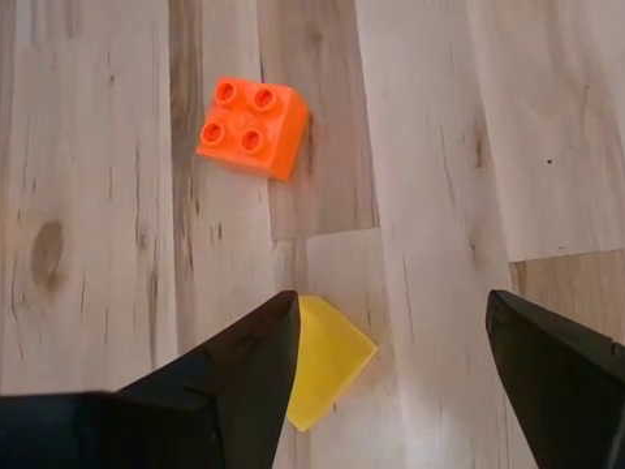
Behind pixel (x=488, y=383), at a greater camera distance, sits the orange block at (x=253, y=125), by 23 mm.
The extra depth of pixel (x=379, y=173) over the yellow block at (x=326, y=371) is 33 mm.
The range from the camera to pixel (x=546, y=242) is 139 mm.
